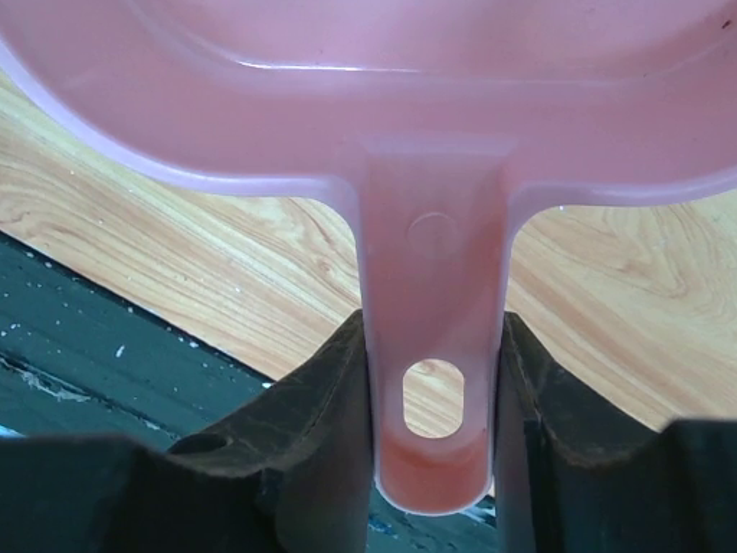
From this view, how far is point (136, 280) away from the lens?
0.279 m

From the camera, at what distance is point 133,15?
0.111 m

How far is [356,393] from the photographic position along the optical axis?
0.106 metres

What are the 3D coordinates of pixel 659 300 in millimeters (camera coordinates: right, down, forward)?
(128, 11, 260)

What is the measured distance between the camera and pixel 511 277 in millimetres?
260

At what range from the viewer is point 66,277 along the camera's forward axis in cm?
28.0

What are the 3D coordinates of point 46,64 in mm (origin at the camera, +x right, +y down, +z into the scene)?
(-49, -33, 98)

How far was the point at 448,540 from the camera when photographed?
1.278ft

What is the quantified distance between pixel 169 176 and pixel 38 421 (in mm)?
289

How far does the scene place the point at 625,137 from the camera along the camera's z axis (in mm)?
101

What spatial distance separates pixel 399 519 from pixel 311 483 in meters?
0.332

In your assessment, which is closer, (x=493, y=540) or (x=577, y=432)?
(x=577, y=432)

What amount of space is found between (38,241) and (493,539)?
305 millimetres

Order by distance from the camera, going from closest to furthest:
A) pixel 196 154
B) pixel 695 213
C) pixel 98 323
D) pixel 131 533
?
pixel 131 533 → pixel 196 154 → pixel 695 213 → pixel 98 323

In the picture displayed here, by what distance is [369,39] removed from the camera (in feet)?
0.378

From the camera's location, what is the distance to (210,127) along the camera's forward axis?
4.24 inches

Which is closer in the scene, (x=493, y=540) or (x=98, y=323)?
(x=98, y=323)

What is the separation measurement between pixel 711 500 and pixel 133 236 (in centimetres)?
26.1

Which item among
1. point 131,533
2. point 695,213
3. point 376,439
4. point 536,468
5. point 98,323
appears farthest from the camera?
point 98,323

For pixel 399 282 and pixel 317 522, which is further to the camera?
pixel 399 282

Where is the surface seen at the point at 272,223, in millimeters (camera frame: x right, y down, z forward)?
(-38, -21, 254)

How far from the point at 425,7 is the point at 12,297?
251 mm
